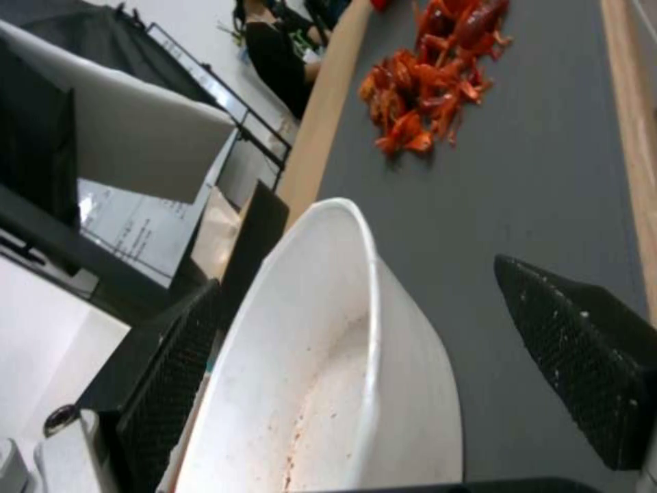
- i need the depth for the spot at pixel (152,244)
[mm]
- 2217 mm
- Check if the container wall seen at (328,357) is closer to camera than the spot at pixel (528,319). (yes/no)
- no
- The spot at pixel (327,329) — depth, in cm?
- 31.6 cm
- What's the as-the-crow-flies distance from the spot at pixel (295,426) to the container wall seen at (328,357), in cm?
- 6.0 cm
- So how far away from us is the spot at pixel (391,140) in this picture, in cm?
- 38.1 cm
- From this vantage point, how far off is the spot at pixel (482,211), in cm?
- 25.7 cm
